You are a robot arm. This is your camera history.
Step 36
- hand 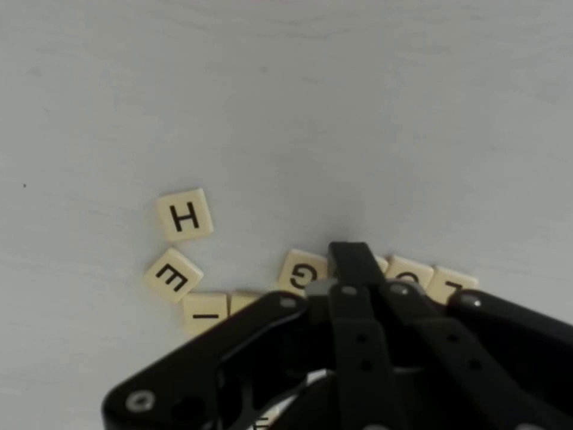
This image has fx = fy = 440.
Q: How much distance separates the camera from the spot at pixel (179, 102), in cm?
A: 15.7 centimeters from the camera.
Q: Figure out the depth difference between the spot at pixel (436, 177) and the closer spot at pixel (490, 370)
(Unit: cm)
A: Depth difference is 8.0 centimeters.
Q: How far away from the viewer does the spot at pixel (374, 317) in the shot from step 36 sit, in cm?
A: 11.4 centimeters.
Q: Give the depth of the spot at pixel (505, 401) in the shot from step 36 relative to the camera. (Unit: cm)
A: Around 7.7 centimeters.
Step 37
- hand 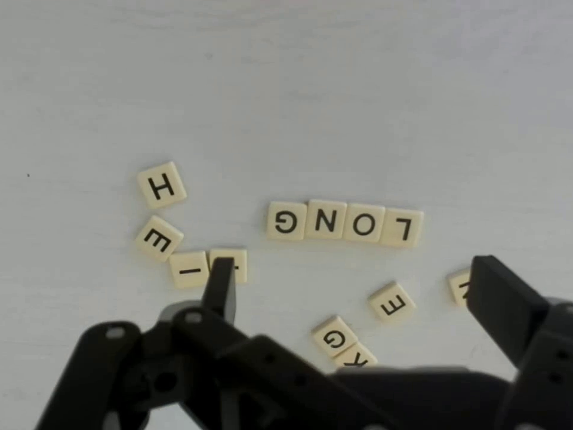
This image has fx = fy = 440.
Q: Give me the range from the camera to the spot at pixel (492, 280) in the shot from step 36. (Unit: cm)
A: Maybe 18.5 centimeters.
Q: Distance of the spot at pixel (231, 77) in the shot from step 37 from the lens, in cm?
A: The depth is 19.1 centimeters.
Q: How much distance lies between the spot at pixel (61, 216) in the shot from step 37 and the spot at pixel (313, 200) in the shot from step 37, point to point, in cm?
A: Roughly 12.4 centimeters in a straight line.
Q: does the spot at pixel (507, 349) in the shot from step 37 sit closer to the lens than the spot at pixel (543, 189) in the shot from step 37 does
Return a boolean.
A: True
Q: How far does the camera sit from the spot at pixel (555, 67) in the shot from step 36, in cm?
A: Close to 15.5 centimeters.
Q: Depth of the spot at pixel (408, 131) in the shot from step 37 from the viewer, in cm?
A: The spot at pixel (408, 131) in the shot from step 37 sits about 20.3 centimeters away.
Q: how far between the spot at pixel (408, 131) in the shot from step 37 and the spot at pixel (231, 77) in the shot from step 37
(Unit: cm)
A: Roughly 8.4 centimeters in a straight line.
